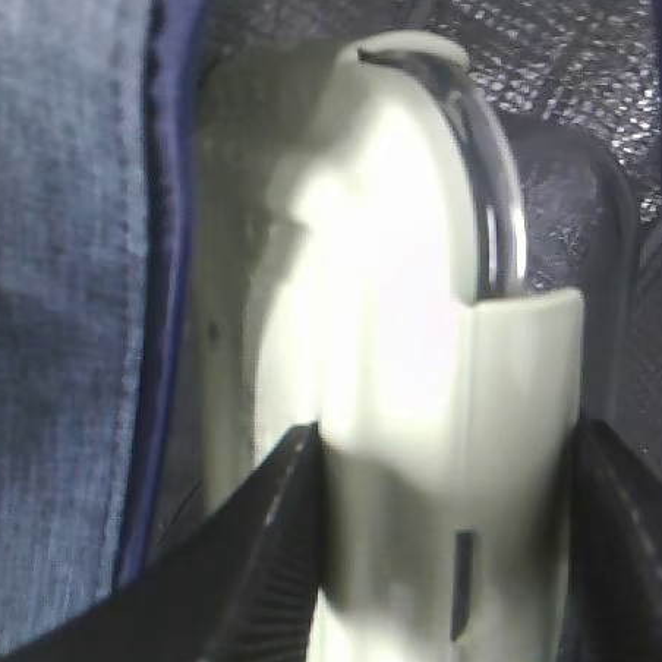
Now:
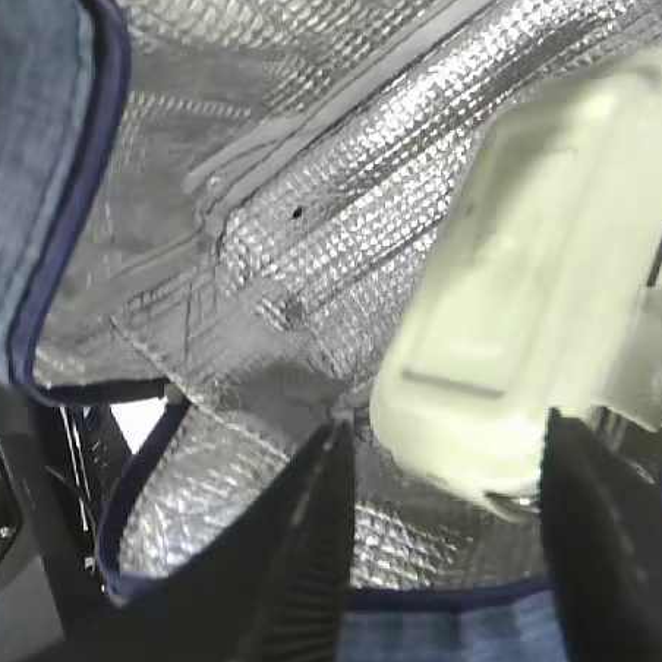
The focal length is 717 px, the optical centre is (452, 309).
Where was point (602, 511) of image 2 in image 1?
on the gripper
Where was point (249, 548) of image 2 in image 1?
on the gripper
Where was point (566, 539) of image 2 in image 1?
on the gripper
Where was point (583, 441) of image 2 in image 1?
on the gripper
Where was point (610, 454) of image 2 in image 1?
on the gripper
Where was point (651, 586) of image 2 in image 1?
on the gripper
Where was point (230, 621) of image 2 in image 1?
on the gripper
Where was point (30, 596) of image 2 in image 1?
out of view
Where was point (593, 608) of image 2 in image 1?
on the gripper
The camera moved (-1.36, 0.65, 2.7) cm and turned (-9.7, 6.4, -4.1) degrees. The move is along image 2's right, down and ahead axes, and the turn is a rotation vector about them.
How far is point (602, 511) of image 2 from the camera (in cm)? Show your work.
Same point in image 1: it moves with the camera, so can't triangulate
Estimated depth ≈ 8.6 cm
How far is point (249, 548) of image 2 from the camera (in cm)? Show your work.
Same point in image 1: it moves with the camera, so can't triangulate
Estimated depth ≈ 8.0 cm
